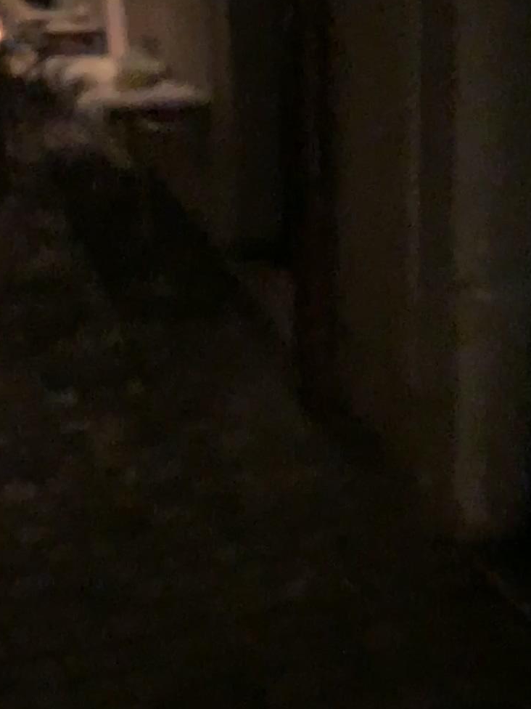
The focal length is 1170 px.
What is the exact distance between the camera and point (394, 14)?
2.63 meters

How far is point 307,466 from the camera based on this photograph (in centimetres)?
286

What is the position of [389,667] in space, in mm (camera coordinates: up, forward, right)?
(-566, 2083, 224)

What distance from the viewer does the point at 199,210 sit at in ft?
16.0

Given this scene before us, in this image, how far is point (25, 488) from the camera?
2.78 m

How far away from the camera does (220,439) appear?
9.88 feet

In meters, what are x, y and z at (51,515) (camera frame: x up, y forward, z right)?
(-0.37, 2.66, -0.49)

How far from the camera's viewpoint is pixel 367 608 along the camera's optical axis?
2271 millimetres

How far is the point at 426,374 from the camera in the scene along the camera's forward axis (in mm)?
2500

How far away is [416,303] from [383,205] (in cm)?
40

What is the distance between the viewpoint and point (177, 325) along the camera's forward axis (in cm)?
383

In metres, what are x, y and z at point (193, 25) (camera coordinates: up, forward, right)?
(1.30, 4.70, -0.29)

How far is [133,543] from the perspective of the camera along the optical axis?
8.32 ft
